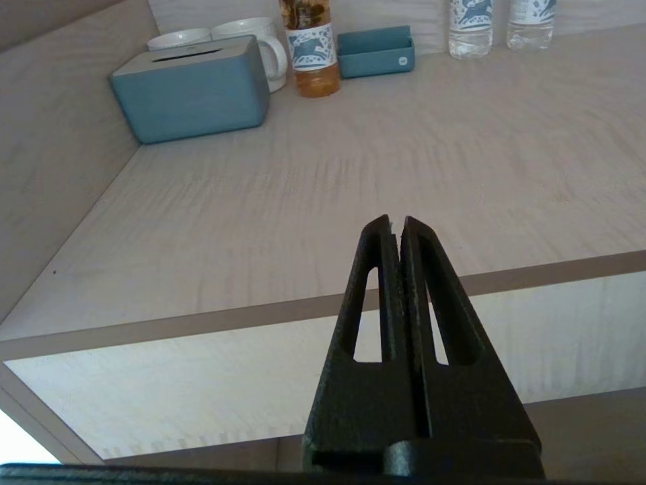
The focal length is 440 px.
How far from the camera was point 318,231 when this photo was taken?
1.166 feet

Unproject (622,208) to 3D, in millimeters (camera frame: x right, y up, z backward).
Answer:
(225, 26, -311)

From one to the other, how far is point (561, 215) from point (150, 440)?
0.369m

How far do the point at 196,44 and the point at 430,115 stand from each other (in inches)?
12.65

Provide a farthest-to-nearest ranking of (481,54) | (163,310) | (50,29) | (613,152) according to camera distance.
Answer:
(481,54)
(50,29)
(613,152)
(163,310)

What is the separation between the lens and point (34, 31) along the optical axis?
0.425 m

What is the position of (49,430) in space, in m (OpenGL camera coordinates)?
(-0.206, -0.142, -0.342)

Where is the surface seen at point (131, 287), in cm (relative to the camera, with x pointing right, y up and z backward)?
(-14.3, -3.4, -33.9)

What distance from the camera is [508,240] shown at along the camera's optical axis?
0.997ft

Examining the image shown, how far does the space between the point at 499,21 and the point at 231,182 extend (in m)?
0.494

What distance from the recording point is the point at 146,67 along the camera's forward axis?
0.516 meters

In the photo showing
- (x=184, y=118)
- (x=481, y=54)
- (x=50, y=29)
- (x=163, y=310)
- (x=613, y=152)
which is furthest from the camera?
(x=481, y=54)

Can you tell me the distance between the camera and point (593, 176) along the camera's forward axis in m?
0.351

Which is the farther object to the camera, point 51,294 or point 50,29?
point 50,29

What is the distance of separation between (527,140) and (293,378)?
31.6 centimetres

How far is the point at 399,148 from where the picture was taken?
17.69 inches

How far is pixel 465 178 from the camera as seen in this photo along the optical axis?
0.380 meters

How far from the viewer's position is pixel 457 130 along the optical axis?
46.3cm

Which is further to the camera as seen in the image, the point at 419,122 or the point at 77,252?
the point at 419,122

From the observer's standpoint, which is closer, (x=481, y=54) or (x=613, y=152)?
(x=613, y=152)

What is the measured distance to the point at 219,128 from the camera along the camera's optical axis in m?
0.542

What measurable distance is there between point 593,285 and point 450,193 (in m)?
0.137

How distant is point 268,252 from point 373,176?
13.2cm
